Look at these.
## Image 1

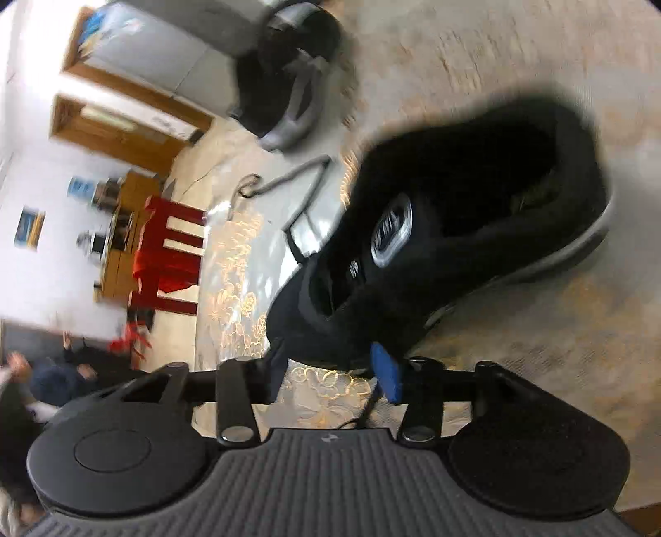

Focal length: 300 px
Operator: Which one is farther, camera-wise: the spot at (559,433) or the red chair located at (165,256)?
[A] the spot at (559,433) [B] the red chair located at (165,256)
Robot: B
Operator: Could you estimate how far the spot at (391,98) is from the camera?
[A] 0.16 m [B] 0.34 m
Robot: B
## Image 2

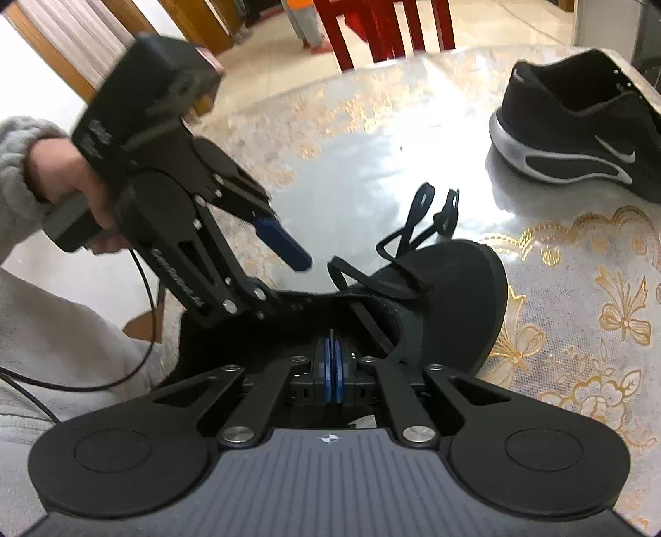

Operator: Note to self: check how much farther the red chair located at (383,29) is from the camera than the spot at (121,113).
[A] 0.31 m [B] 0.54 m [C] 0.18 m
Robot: B
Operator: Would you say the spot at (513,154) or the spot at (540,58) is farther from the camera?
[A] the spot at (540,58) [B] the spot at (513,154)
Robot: A
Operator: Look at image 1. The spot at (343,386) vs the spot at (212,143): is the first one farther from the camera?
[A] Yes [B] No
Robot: B
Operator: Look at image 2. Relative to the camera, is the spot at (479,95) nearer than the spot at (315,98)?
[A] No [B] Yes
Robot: B
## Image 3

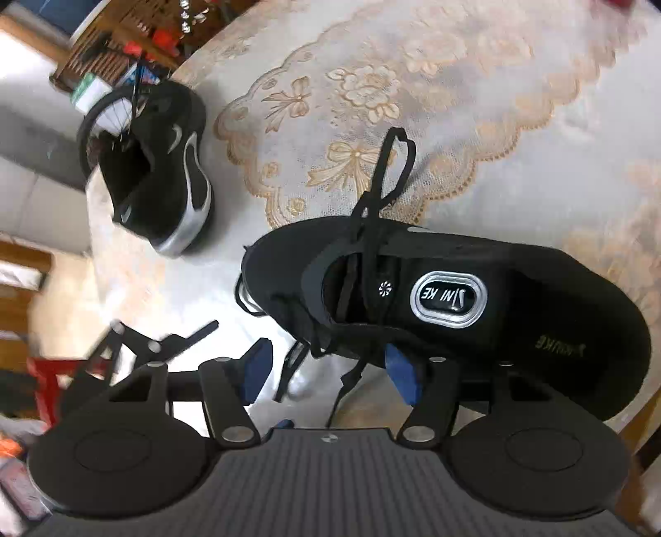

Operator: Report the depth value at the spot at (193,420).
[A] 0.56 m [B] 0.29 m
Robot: B
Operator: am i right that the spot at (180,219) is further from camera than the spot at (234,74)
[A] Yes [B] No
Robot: B
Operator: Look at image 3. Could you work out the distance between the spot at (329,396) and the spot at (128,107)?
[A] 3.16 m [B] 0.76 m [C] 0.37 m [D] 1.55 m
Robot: D
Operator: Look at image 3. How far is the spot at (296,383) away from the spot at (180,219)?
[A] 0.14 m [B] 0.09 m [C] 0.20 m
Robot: C
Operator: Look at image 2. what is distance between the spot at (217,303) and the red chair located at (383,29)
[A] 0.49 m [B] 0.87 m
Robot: B
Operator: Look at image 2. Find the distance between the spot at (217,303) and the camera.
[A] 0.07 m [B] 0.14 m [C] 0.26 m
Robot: B
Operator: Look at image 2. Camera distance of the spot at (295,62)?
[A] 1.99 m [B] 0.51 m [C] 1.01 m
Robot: A
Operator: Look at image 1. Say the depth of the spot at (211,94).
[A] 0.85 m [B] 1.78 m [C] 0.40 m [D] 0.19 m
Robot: B
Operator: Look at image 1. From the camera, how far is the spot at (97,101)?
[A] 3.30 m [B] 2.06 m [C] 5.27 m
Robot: B
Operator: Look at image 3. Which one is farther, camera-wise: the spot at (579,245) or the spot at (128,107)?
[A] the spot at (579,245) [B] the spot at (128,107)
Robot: B
